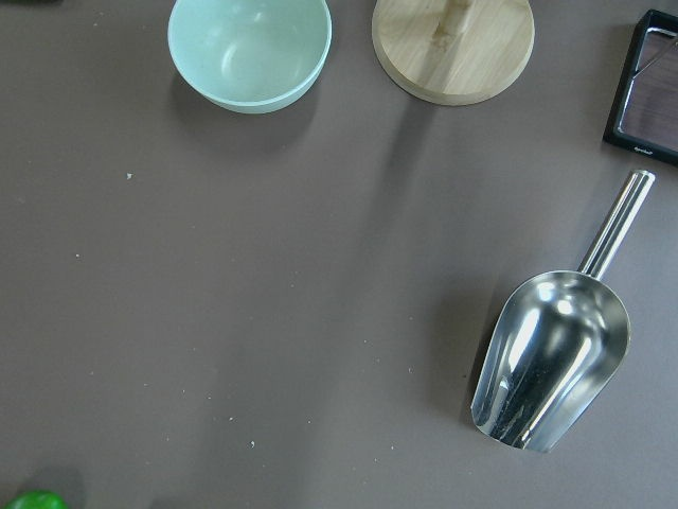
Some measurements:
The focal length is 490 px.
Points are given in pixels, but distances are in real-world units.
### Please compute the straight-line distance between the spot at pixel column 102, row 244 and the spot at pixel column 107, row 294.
4.5 cm.

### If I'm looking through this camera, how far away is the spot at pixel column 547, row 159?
44.0 cm.

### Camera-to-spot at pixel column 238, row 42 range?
44.9 cm.

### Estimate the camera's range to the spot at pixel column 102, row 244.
43.0 cm.

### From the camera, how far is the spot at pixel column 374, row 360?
41.1 cm.

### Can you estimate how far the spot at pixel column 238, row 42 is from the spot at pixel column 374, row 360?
31.0 cm.

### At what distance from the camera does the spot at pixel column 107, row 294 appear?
42.2 cm.

